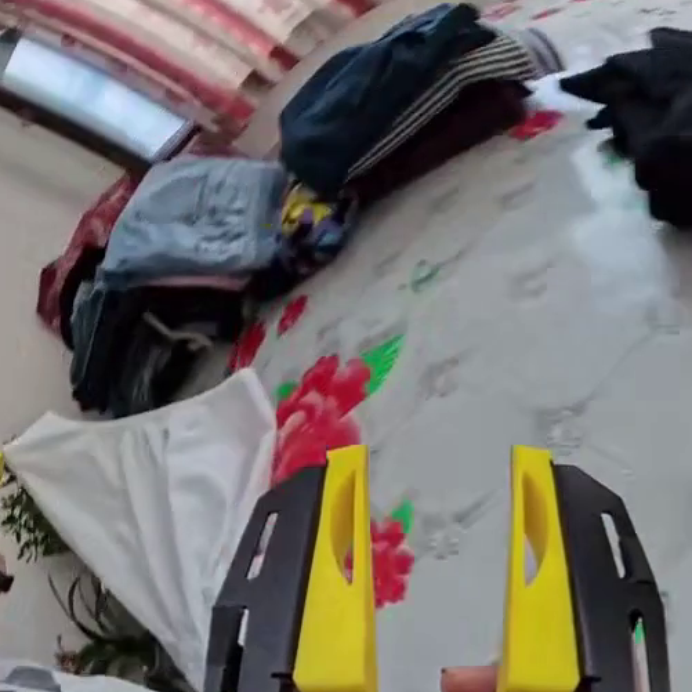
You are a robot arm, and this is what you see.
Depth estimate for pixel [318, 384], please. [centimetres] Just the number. 50.3
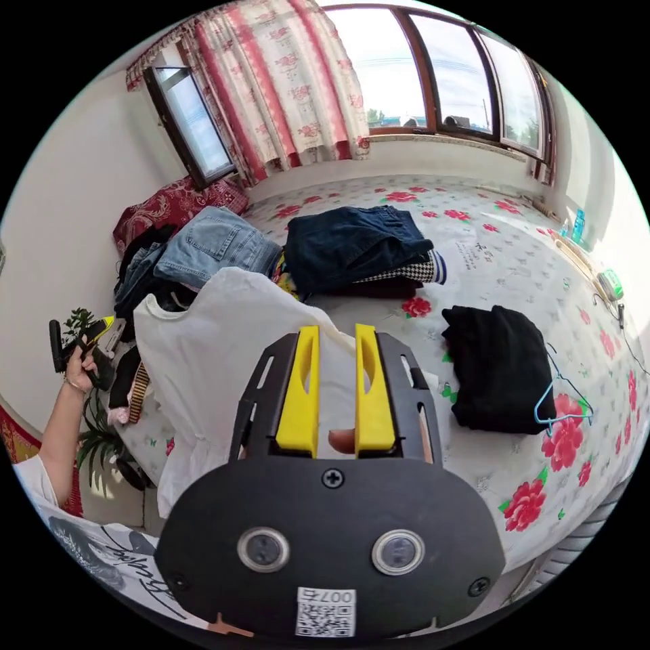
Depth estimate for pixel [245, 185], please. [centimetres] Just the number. 130.6
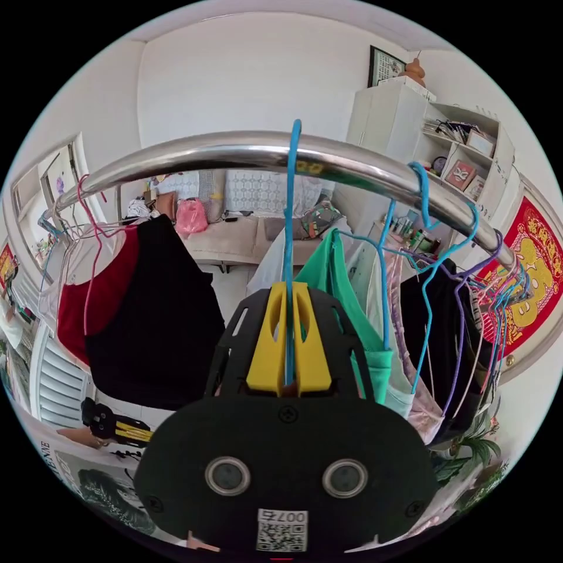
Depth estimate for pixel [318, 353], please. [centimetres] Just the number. 6.9
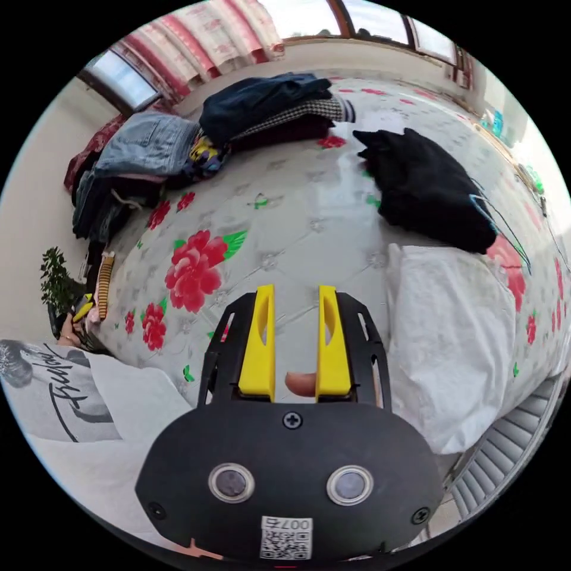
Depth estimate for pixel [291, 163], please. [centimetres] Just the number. 36.7
